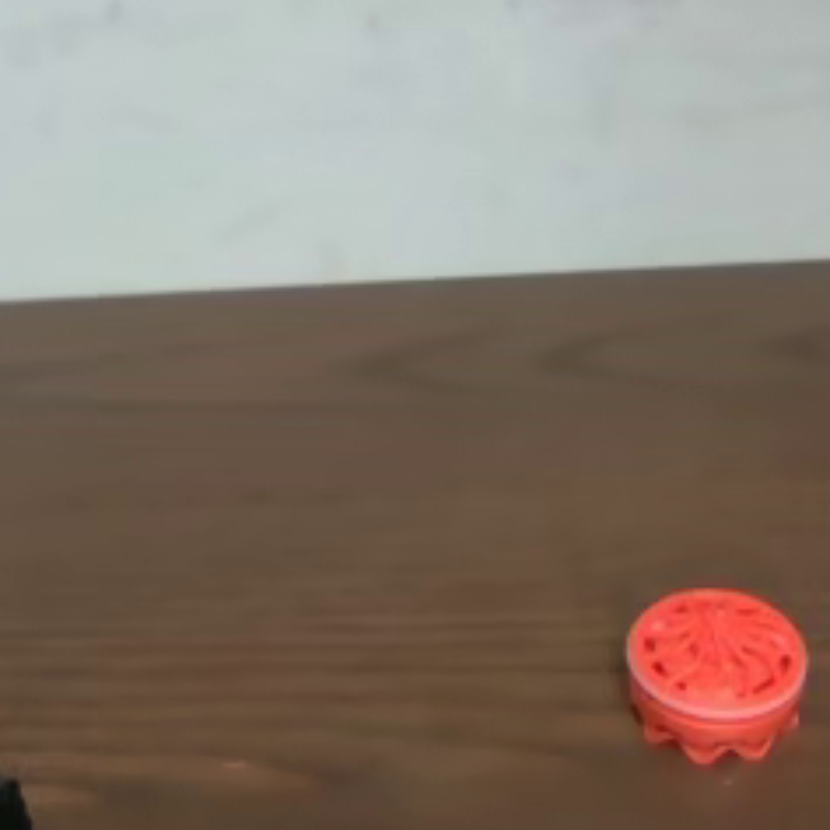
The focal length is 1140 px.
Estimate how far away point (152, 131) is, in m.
0.570
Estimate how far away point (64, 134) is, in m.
0.568
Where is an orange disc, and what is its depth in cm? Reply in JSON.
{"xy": [712, 646], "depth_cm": 33.2}
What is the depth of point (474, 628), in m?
0.376
